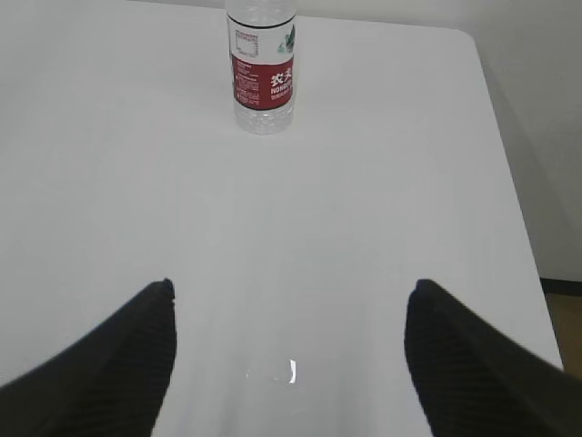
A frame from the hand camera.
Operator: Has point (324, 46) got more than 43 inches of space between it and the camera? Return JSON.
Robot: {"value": false}
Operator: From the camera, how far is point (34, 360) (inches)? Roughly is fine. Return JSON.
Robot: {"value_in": 13}
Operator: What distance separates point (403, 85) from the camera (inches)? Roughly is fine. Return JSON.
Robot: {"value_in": 21}
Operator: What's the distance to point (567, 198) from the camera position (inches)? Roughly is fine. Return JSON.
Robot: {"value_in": 35}
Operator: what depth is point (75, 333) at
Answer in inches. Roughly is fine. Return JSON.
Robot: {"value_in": 13}
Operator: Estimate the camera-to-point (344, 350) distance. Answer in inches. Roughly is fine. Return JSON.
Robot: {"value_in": 13}
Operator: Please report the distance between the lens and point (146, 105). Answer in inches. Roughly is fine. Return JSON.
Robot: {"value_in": 19}
